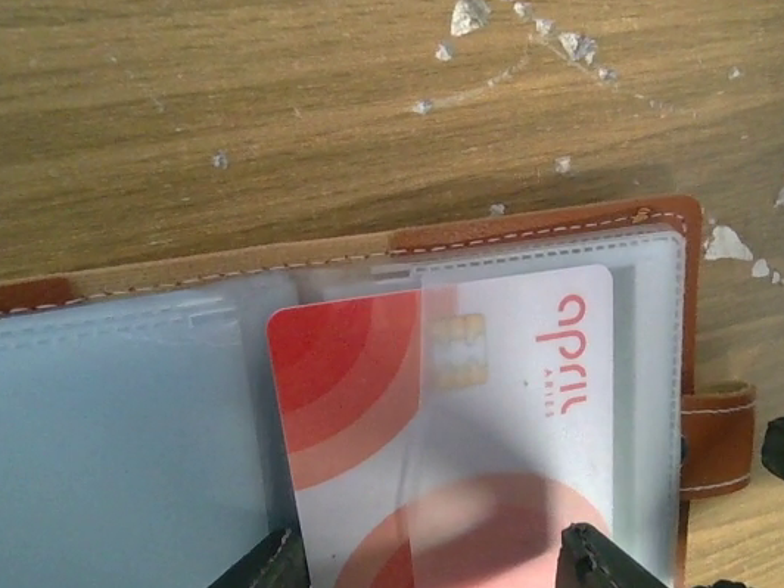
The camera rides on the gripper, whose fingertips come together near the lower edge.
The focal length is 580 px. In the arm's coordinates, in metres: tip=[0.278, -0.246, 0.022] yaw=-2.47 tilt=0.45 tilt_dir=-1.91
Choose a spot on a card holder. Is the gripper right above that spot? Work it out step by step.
Card holder: pixel (128, 394)
Where the gripper would land: (434, 562)
Gap right in the image ~ -0.042 m
Gap up in the image ~ 0.032 m
Image right, in the arm's axes = (cos(yaw), sin(yaw)) = (cos(-2.47), sin(-2.47)) = (-0.783, -0.622)
Image up, in the arm's axes = (-sin(yaw), cos(yaw)) = (0.622, -0.783)
Move = gap right * image right + gap up * image up = -0.042 * (-0.783, -0.622) + 0.032 * (0.622, -0.783) = (0.053, 0.001) m
New position = tip + move = (0.278, -0.246) + (0.053, 0.001) = (0.331, -0.245) m
Distance to move = sqrt(0.053**2 + 0.001**2) = 0.053 m
Lined up (within 0.02 m)? 0.053 >= 0.02, so no
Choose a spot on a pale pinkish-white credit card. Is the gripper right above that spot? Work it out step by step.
Pale pinkish-white credit card: pixel (447, 408)
Where the gripper would land: (434, 562)
Gap right in the image ~ 0.002 m
Gap up in the image ~ 0.027 m
Image right, in the arm's axes = (cos(yaw), sin(yaw)) = (cos(-2.47), sin(-2.47)) = (-0.783, -0.622)
Image up, in the arm's axes = (-sin(yaw), cos(yaw)) = (0.622, -0.783)
Move = gap right * image right + gap up * image up = 0.002 * (-0.783, -0.622) + 0.027 * (0.622, -0.783) = (0.015, -0.022) m
New position = tip + move = (0.278, -0.246) + (0.015, -0.022) = (0.293, -0.268) m
Distance to move = sqrt(0.015**2 + (-0.022)**2) = 0.027 m
Lined up (within 0.02 m)? 0.027 >= 0.02, so no
